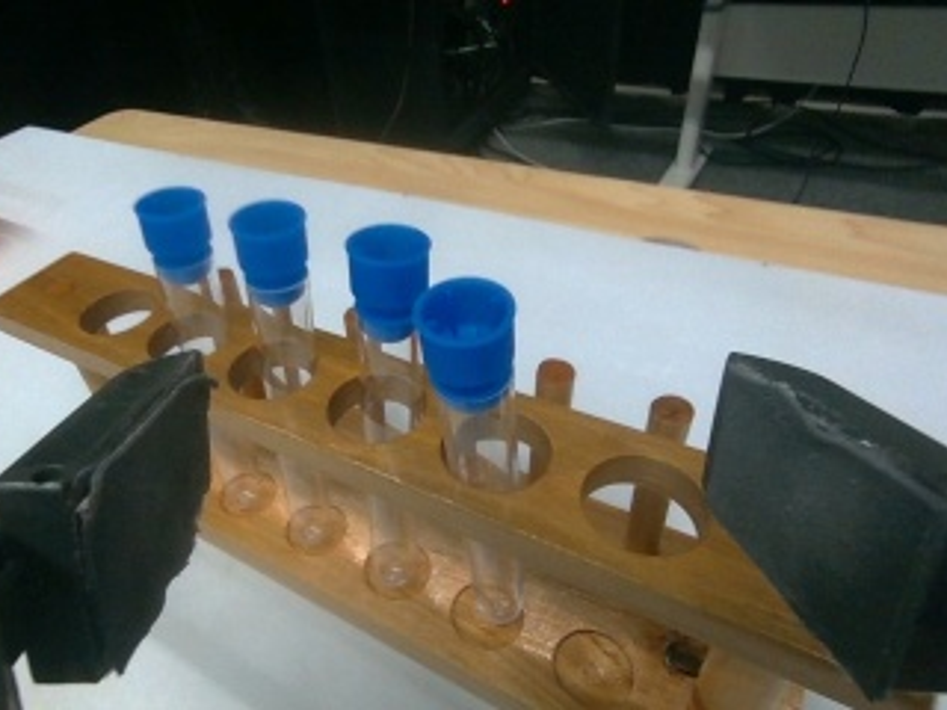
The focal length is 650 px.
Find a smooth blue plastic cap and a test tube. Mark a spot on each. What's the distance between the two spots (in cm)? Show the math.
Smooth blue plastic cap: at (270, 223), depth ≈ 13.5 cm
Test tube: at (466, 309), depth ≈ 10.7 cm
Offset in the image plane ≈ 4.3 cm
Depth offset = 13.5 − 10.7 = 2.8 cm
Total distance = √(offset in the image plane² + depth offset²) = √(4.3² + 2.8²) = 5.1 cm
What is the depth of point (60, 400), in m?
0.291
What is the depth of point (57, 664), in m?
0.066
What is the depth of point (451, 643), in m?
0.174
